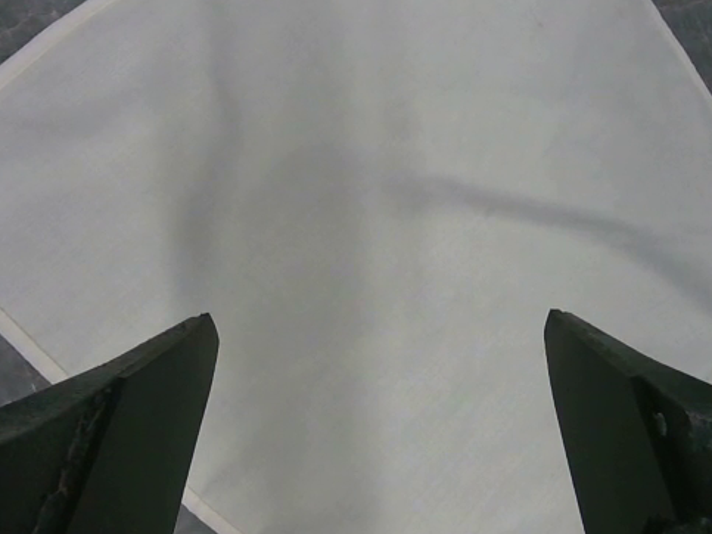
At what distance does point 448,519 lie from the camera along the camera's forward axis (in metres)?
0.39

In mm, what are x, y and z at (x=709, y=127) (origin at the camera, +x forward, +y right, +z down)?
(450, 288, -113)

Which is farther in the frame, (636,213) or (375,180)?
(636,213)

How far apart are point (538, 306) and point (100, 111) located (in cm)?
30.5

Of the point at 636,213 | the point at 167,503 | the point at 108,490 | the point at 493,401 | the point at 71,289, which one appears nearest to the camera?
the point at 108,490

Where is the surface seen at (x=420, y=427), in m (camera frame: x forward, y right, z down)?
(0.380, 0.043, 0.105)

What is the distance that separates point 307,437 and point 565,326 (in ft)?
0.84

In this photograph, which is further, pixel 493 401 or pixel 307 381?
pixel 493 401

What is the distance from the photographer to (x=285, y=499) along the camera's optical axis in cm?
35.5

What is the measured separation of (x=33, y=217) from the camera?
0.32 m

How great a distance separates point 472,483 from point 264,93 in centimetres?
28.8

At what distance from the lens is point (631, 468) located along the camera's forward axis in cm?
9.6

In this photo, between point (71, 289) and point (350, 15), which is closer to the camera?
point (71, 289)

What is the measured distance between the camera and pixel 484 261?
39.2 cm

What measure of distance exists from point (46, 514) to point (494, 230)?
0.35 m

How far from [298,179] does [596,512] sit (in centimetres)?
27.7

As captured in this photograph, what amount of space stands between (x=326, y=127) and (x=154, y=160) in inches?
4.09

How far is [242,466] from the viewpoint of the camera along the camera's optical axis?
0.35 m

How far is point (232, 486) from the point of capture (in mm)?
346

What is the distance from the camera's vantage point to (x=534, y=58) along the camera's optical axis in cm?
40.3

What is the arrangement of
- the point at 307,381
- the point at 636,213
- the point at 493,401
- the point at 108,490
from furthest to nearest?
the point at 636,213
the point at 493,401
the point at 307,381
the point at 108,490

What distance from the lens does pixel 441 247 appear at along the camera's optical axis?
383 mm

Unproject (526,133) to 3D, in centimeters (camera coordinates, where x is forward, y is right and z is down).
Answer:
(40.2, 12.1, -9.5)
